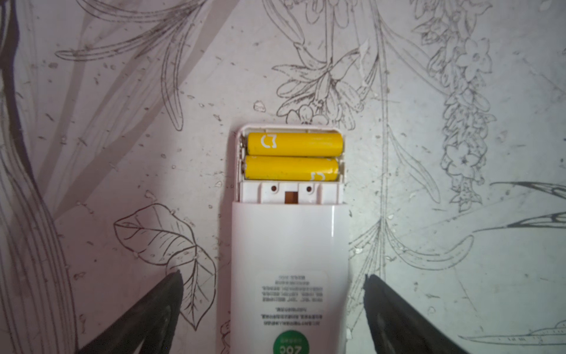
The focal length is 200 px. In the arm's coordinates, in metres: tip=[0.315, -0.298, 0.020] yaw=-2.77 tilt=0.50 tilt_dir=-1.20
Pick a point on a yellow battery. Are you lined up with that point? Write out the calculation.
Yellow battery: pixel (262, 167)
Going straight down, the gripper lands at: (270, 288)
Offset right in the image ≈ -0.003 m
Offset up in the image ≈ 0.053 m
Image right, in the arm's axes = (cos(yaw), sin(yaw)) = (cos(-2.77), sin(-2.77)) = (-0.932, -0.363)
Image up, in the arm's axes = (-sin(yaw), cos(yaw)) = (0.363, -0.932)
Move = offset right × image right + offset up × image up = -0.003 × (-0.932, -0.363) + 0.053 × (0.363, -0.932) = (0.022, -0.048) m
Target = tip + move = (0.315, -0.298) + (0.022, -0.048) = (0.337, -0.346) m
Distance to move = √(0.022² + (-0.048)²) = 0.053 m
Lined up (within 0.02 m)? 0.053 ≥ 0.02, so no
